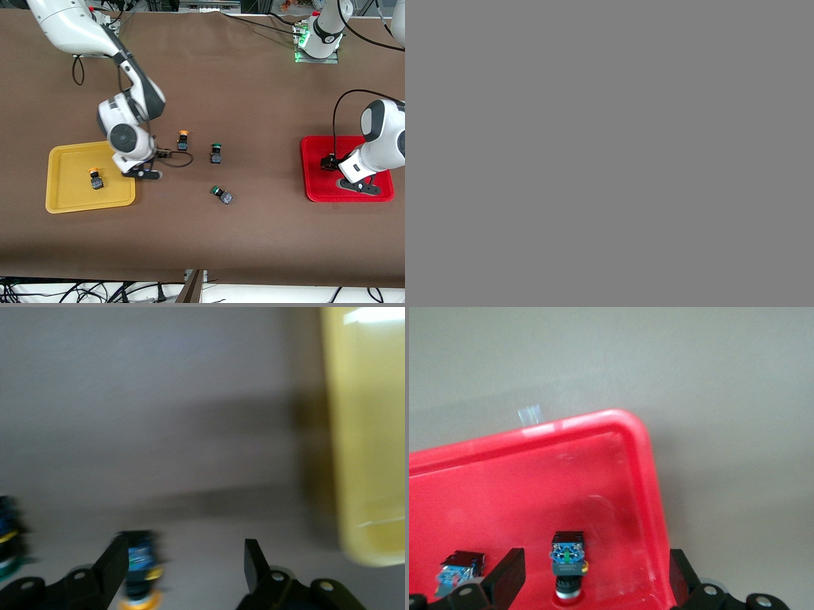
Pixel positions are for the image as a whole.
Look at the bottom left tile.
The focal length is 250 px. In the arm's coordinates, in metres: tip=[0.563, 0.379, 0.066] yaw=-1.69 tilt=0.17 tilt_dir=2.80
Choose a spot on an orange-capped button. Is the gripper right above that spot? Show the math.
Orange-capped button: pixel (139, 566)
Going straight down, the gripper lands at: (194, 502)
Gap right in the image: about -0.049 m
Gap up in the image: about -0.050 m
Image right, in the arm's axes = (cos(yaw), sin(yaw)) = (cos(-1.69), sin(-1.69)) = (-0.119, -0.993)
Image up, in the arm's axes = (-sin(yaw), cos(yaw)) = (0.993, -0.119)
Move = gap right * image right + gap up * image up = -0.049 * (-0.119, -0.993) + (-0.050) * (0.993, -0.119) = (-0.044, 0.055) m
Goal = tip + move = (0.563, 0.379) + (-0.044, 0.055) = (0.519, 0.434) m
Length of the move = sqrt((-0.044)^2 + 0.055^2) = 0.070 m
Lined up (within 0.02 m)? 0.070 >= 0.02, so no
